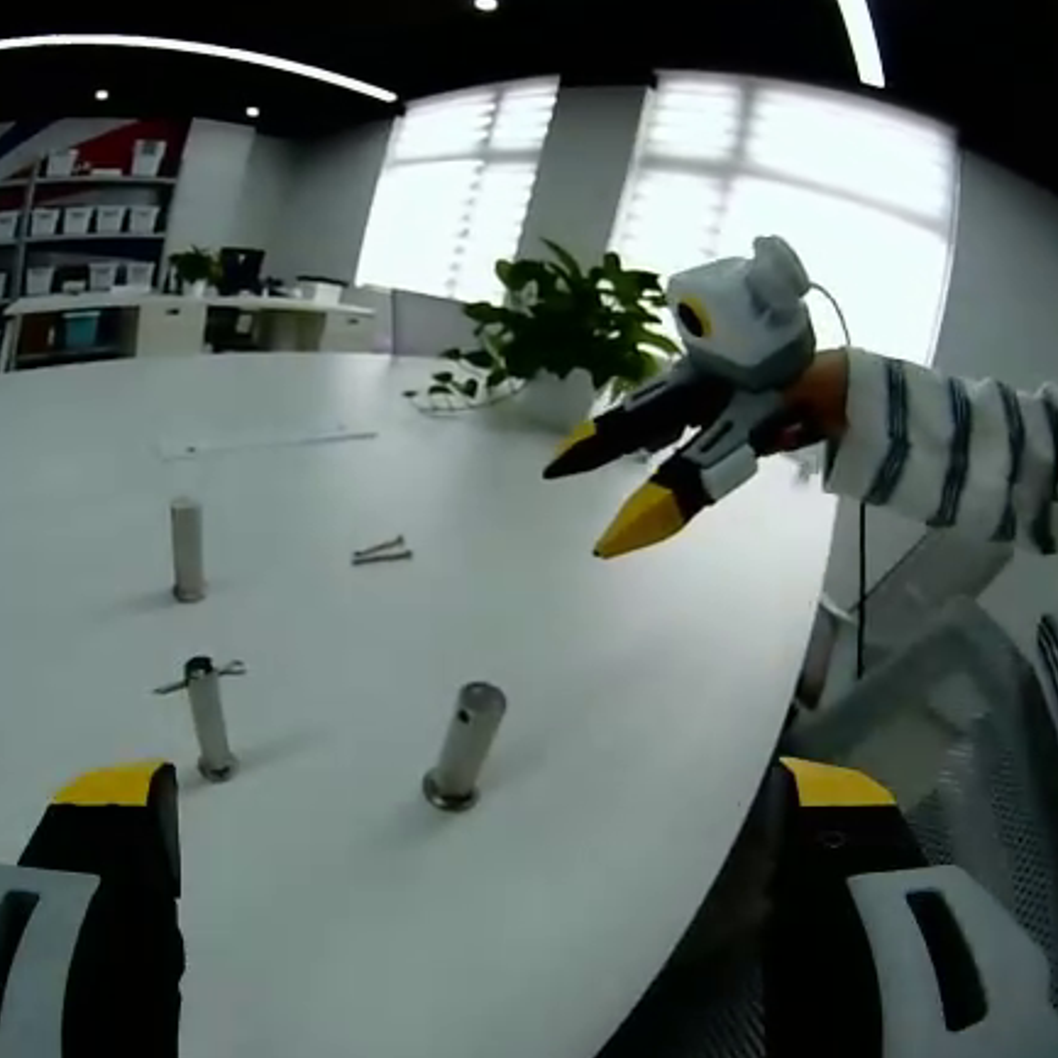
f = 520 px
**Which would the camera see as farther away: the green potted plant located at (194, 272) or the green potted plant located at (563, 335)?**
green potted plant located at (194, 272)

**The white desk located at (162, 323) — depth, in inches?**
88.1

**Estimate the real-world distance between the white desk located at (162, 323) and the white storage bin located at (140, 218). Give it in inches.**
91.5

